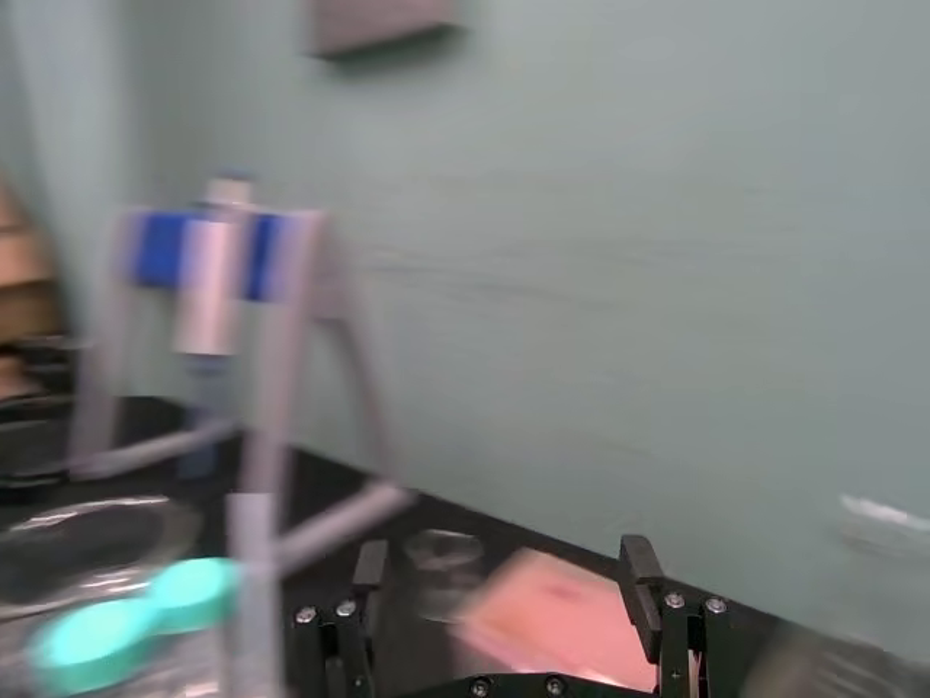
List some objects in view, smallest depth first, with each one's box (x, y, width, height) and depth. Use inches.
1. teal lid: [28, 599, 130, 98], 8.2 in
2. teal lid: [147, 558, 93, 76], 9.2 in
3. clear plastic container: [744, 497, 186, 201], 9.4 in
4. clear plastic container: [0, 496, 198, 202], 11.9 in
5. pink box: [450, 550, 207, 142], 12.9 in
6. small clear glass beaker: [405, 529, 77, 93], 14.9 in
7. white pipette stand: [70, 195, 346, 503], 16.1 in
8. cardboard box: [0, 227, 52, 61], 59.7 in
9. cardboard box: [0, 176, 26, 55], 59.9 in
10. cardboard box: [0, 282, 62, 61], 61.2 in

